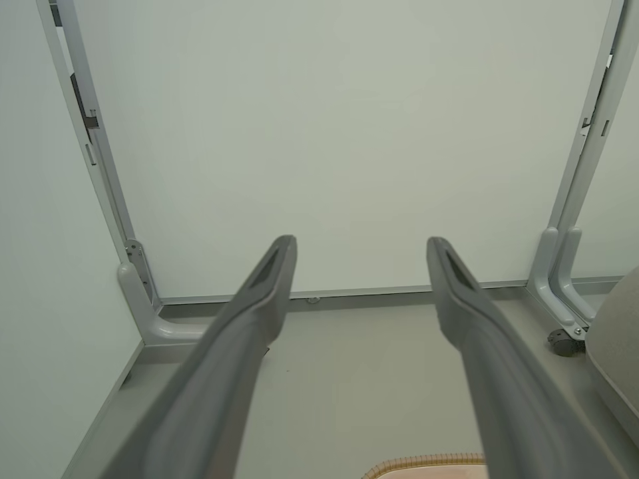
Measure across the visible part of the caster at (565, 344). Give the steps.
True size ≈ 7.0 cm
Edge pixels: (548, 335), (577, 351)
Size in pixels = √((577 − 548)² + (351 − 335)²) = 33 px
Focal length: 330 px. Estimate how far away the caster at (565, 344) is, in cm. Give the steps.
Depth = focal length × true size ÷ size in pixels = 330 × 7.0 ÷ 33 = 70.0 cm
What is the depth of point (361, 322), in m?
0.816
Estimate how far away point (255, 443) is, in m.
0.553
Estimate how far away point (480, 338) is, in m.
0.072
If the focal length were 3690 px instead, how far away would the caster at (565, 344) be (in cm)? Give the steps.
Depth = focal length × true size ÷ size in pixels = 3690 × 7.0 ÷ 33 = 782.7 cm
